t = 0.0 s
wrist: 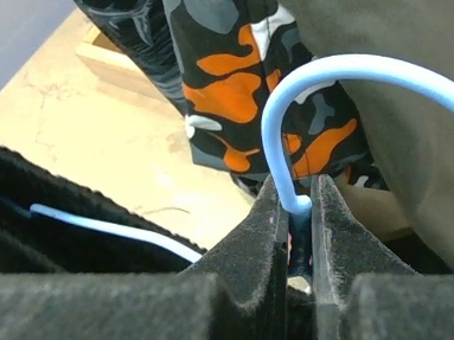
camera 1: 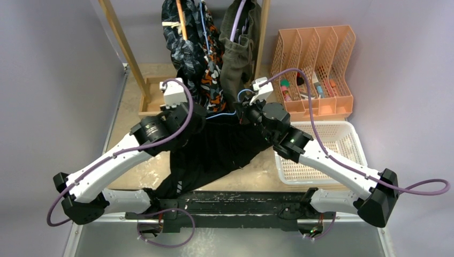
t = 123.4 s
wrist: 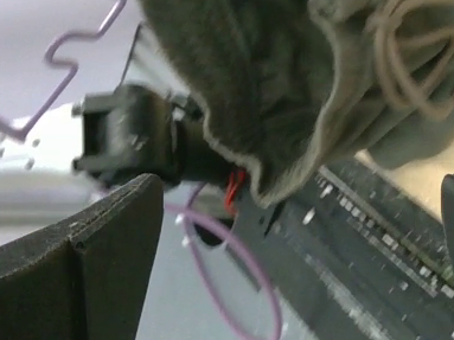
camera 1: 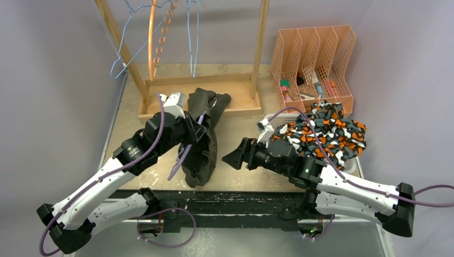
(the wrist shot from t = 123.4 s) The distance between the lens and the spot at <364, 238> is 390 mm.
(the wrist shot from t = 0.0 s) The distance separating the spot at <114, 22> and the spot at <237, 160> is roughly 90 mm.
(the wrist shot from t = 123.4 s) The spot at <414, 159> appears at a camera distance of 347 mm.
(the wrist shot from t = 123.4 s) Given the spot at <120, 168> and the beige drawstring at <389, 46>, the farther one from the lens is the spot at <120, 168>.
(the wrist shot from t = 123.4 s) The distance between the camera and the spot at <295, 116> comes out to 297 mm.
